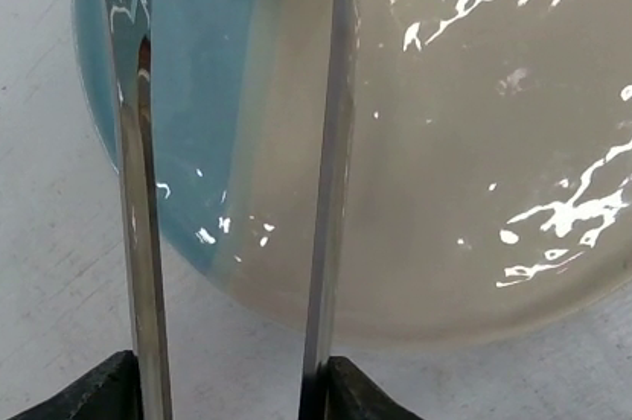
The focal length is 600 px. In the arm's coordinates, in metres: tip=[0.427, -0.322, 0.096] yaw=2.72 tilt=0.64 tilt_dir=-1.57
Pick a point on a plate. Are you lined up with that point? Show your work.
Plate: at (553, 105)
Going straight down, the gripper lands at: (297, 288)
Gap right in the picture ≈ 0.075 m
Gap up in the picture ≈ 0.062 m
Picture right, in the arm's axes = (cos(yaw), sin(yaw)) = (cos(2.72), sin(2.72)) = (-0.912, 0.409)
Picture up, in the arm's axes = (-sin(yaw), cos(yaw)) = (-0.409, -0.912)
Move = gap right · picture right + gap up · picture up = 0.075 · (-0.912, 0.409) + 0.062 · (-0.409, -0.912) = (-0.094, -0.026) m
Goal = tip + move = (0.427, -0.322) + (-0.094, -0.026) = (0.333, -0.348) m
Distance to move = √((-0.094)² + (-0.026)²) = 0.098 m
Lined up (within 0.02 m)? 0.098 ≥ 0.02, so no
